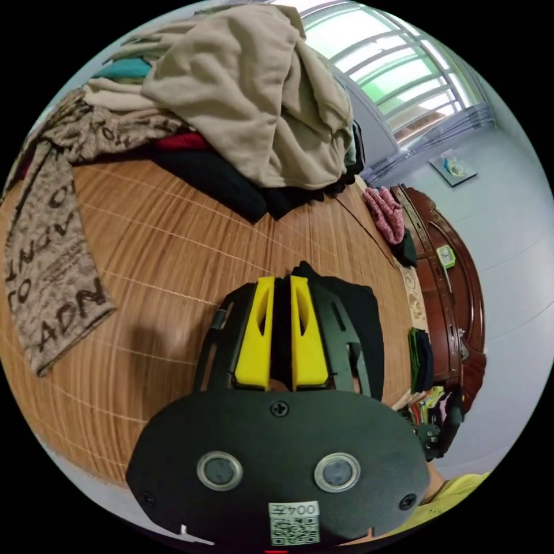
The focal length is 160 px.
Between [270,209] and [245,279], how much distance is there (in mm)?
152

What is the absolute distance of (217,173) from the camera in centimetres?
20.6

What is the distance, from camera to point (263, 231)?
0.270 meters

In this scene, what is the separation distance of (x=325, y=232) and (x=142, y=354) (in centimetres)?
44.5

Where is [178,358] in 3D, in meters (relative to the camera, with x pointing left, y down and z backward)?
(0.103, 0.078, -0.137)

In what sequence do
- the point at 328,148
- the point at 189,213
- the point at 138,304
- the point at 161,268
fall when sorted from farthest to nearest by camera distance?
1. the point at 328,148
2. the point at 189,213
3. the point at 161,268
4. the point at 138,304

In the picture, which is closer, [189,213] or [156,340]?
[156,340]

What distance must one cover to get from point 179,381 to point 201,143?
0.318 m

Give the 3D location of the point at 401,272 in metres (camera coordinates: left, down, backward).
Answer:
(-0.951, -0.072, -1.048)

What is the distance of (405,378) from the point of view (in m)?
0.561

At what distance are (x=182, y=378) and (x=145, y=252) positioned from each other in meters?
0.143

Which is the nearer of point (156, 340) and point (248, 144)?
point (156, 340)

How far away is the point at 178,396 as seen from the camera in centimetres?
11.9

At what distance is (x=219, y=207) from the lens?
22.8cm

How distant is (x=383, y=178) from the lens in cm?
173.5

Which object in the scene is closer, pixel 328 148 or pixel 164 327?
pixel 164 327

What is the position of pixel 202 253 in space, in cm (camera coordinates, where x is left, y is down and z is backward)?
(9.7, -3.7, -19.1)

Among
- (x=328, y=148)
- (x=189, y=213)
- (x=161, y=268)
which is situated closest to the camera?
(x=161, y=268)

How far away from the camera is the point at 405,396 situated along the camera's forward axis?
1.707 ft

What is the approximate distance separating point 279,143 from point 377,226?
3.042ft

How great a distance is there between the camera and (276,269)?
26.1cm

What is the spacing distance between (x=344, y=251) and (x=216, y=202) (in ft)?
1.219

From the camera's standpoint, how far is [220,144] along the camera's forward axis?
18.7 cm
